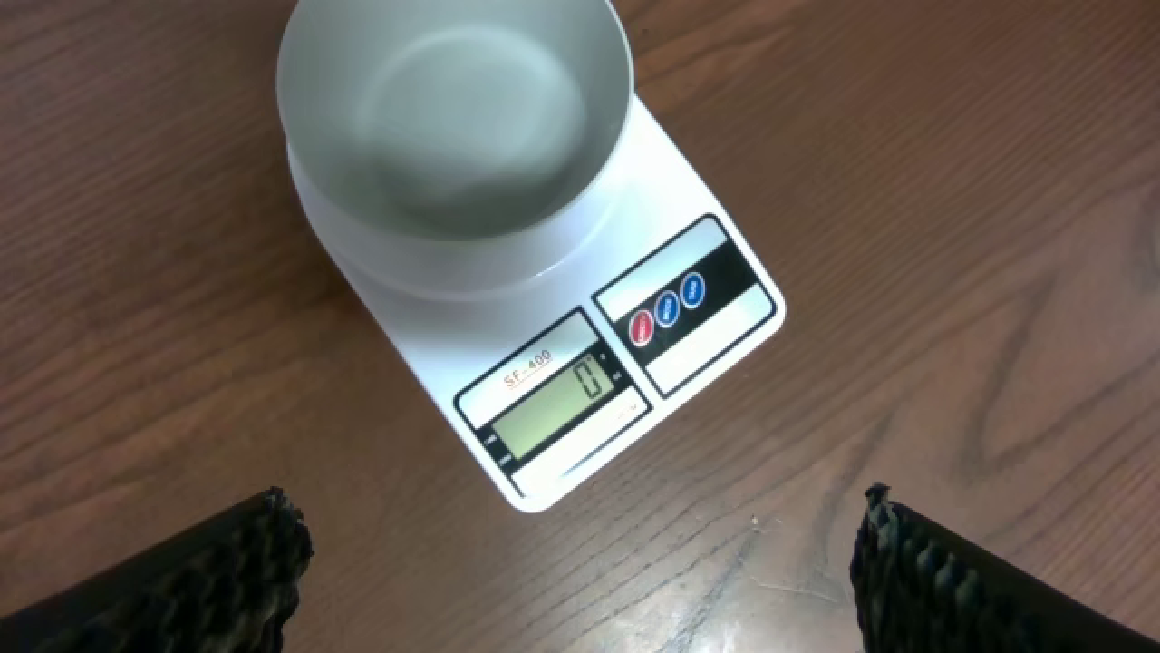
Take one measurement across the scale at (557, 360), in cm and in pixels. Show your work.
True span ≈ 14.9 cm
Edges: (396, 346), (675, 147)
Apparent span = √((675 − 396)² + (346 − 147)²) = 343 px
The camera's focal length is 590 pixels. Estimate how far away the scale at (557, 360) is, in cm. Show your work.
Depth = focal length × true span ÷ apparent span = 590 × 14.9 ÷ 343 = 25.6 cm
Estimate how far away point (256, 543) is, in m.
0.086
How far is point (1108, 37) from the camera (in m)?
0.317
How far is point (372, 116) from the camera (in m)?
0.236
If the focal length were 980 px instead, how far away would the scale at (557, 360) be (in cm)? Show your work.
Depth = focal length × true span ÷ apparent span = 980 × 14.9 ÷ 343 = 42.6 cm
